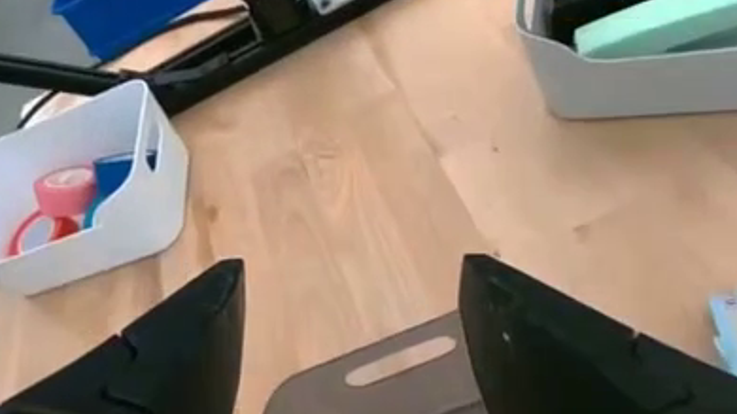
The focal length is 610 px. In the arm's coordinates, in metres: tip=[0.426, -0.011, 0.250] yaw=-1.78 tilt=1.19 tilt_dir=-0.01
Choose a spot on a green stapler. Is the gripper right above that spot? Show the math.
Green stapler: pixel (685, 17)
Spot straight below the gripper: below the image
Gap right in the image ~ 0.157 m
Gap up in the image ~ 0.259 m
Image right, in the arm's axes = (cos(yaw), sin(yaw)) = (cos(-1.78), sin(-1.78)) = (-0.208, -0.978)
Image up, in the arm's axes = (-sin(yaw), cos(yaw)) = (0.978, -0.208)
Move = gap right * image right + gap up * image up = 0.157 * (-0.208, -0.978) + 0.259 * (0.978, -0.208) = (0.221, -0.207) m
New position = tip + move = (0.426, -0.011) + (0.221, -0.207) = (0.647, -0.218) m
Length of the move = sqrt(0.221**2 + (-0.207)**2) = 0.303 m
Lined up (within 0.02 m)? 0.303 >= 0.02, so no
